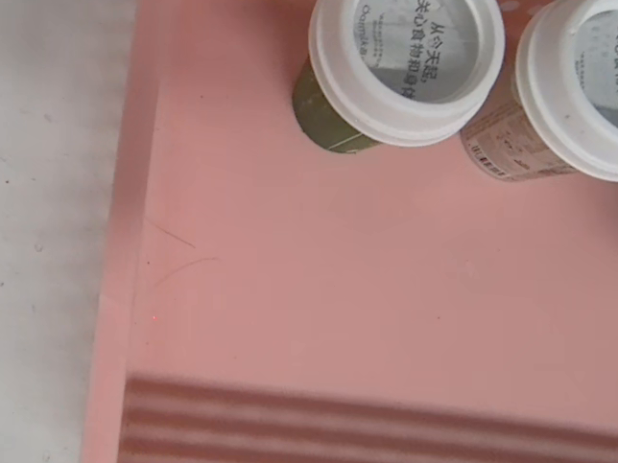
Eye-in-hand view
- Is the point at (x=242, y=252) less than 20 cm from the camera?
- No.
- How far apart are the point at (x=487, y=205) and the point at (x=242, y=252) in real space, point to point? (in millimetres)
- Roughly 123 mm.
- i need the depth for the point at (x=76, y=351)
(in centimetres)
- Roughly 27.0 cm.
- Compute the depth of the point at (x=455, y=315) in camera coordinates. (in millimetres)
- Roughly 327 mm.
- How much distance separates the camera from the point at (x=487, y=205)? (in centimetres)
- Roughly 34.0 cm.
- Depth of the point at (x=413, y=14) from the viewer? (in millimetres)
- Roughly 251 mm.
